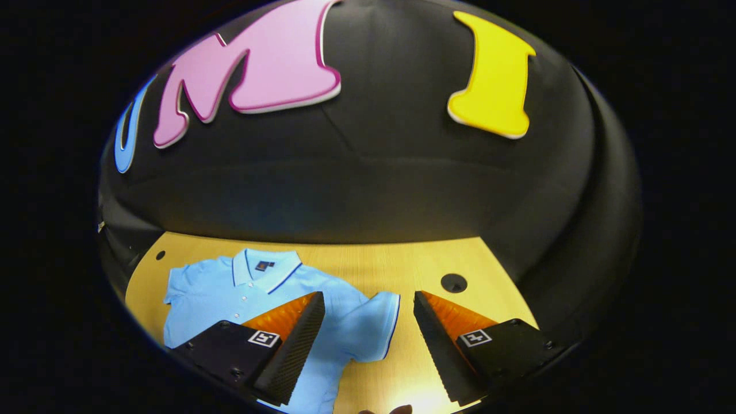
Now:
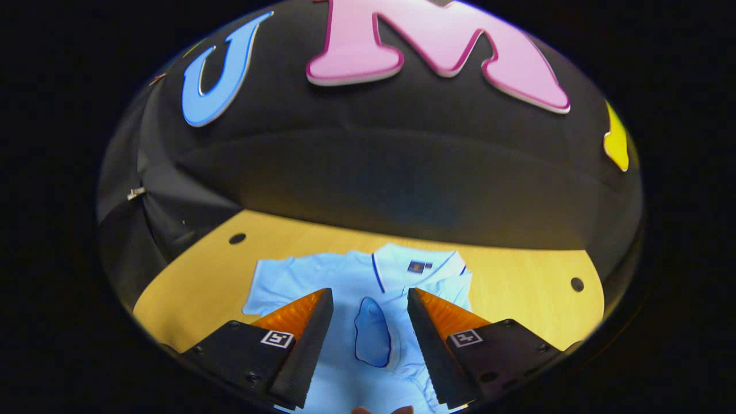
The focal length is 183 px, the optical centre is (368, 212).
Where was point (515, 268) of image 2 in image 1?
[357, 264]
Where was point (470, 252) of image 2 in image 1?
[313, 251]
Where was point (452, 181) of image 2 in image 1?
[251, 195]
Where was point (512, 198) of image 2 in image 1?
[311, 199]
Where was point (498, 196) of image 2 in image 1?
[294, 199]
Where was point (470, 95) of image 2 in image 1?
[231, 128]
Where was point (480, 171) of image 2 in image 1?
[265, 183]
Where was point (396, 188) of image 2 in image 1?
[224, 206]
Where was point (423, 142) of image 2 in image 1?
[219, 172]
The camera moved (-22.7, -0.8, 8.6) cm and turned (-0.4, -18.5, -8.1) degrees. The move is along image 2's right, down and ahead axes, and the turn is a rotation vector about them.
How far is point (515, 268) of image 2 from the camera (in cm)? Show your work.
In image 1: (357, 264)
Lens distortion: too large to triangulate
Depth by eye: about 27.1 cm
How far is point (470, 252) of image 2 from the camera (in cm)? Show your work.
In image 1: (313, 251)
Lens distortion: too large to triangulate
Depth by eye: about 33.7 cm
